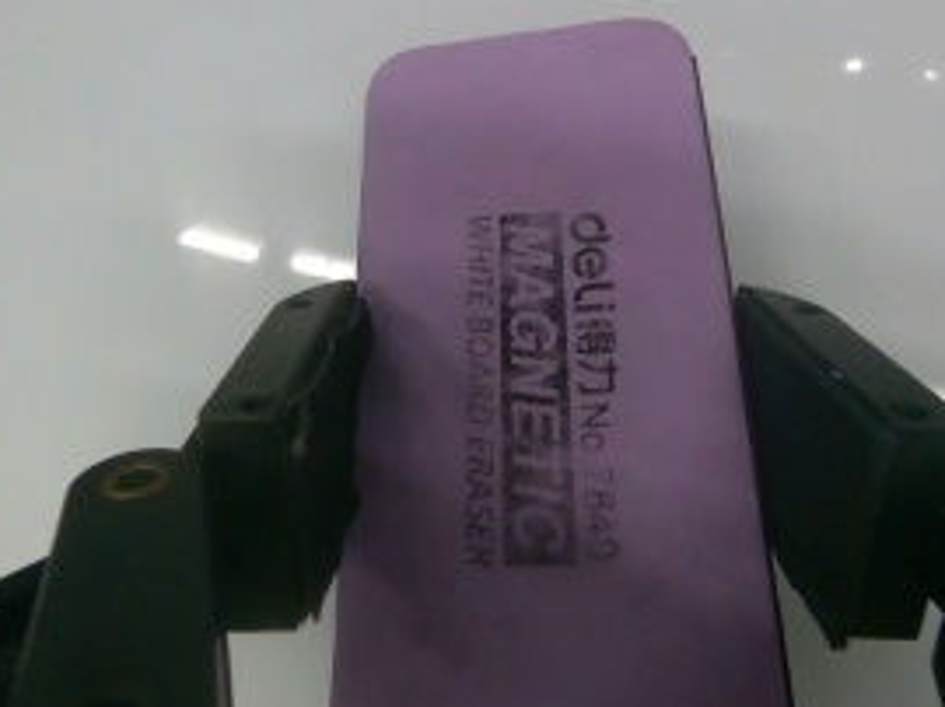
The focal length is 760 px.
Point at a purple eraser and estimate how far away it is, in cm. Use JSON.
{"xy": [558, 579], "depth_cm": 7.8}
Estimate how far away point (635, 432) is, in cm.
8.2
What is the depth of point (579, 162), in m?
0.094
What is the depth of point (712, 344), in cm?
8.3
